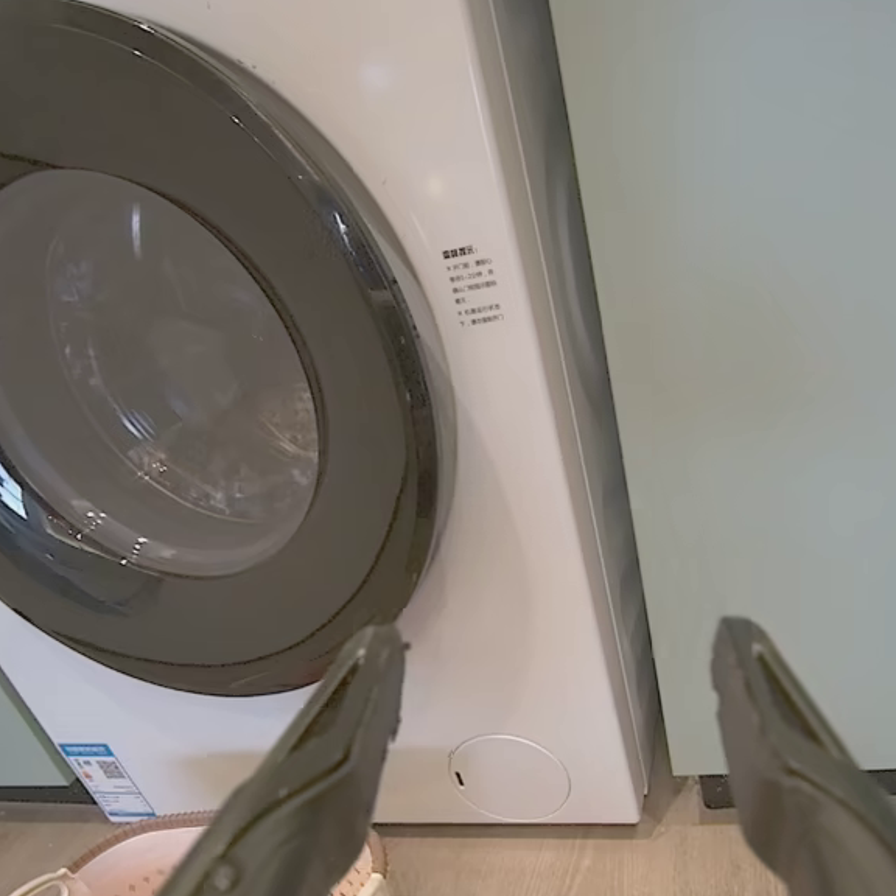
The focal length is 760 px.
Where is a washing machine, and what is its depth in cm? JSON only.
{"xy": [148, 204], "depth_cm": 48.8}
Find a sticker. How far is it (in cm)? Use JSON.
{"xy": [472, 274], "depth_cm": 46.4}
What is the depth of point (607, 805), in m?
0.69
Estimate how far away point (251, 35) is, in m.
0.42
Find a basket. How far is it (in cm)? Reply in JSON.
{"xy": [106, 884], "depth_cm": 62.2}
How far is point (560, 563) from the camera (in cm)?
56.0
